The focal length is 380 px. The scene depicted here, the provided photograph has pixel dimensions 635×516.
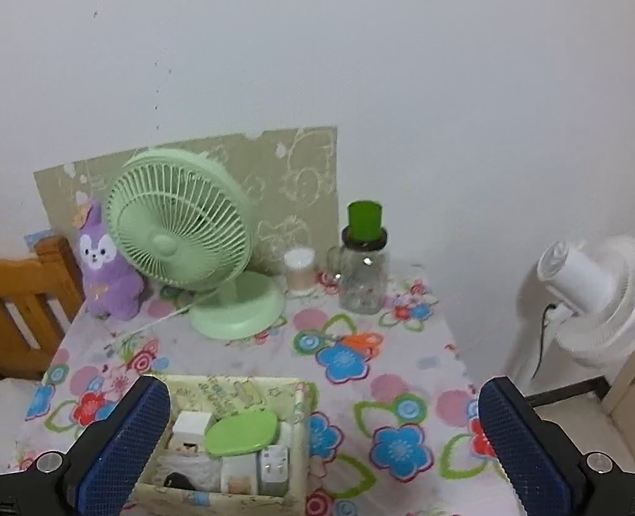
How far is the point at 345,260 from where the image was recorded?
0.606m

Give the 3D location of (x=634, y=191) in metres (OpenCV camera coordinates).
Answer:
(0.783, -0.176, 0.700)

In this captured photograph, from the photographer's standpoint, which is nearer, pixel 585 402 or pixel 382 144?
pixel 382 144

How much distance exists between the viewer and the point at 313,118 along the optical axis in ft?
1.989

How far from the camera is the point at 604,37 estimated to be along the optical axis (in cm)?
50.5

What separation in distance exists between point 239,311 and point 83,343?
1.028 feet

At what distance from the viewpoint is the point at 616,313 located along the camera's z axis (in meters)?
0.564

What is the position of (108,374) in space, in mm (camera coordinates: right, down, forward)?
(-348, 189, 547)

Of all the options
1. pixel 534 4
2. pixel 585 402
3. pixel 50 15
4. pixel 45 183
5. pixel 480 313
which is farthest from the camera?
pixel 585 402

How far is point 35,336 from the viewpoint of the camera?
780 mm

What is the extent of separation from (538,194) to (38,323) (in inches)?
46.82

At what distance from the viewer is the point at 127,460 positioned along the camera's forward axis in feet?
0.252

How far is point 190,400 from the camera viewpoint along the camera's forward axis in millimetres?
440

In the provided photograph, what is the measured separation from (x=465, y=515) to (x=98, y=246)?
701mm

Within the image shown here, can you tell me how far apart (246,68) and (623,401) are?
1.552 meters

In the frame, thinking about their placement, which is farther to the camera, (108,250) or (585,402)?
(585,402)

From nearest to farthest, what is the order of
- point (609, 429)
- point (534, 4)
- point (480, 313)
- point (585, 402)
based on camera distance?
point (534, 4) → point (480, 313) → point (609, 429) → point (585, 402)

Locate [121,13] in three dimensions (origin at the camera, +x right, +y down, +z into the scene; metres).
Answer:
(-0.316, -0.397, 0.467)

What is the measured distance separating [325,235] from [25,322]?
781 millimetres

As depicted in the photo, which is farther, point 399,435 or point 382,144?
point 382,144

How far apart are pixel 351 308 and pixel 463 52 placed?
482 mm

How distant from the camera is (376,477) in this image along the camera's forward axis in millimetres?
398

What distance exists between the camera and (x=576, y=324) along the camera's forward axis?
0.654 meters
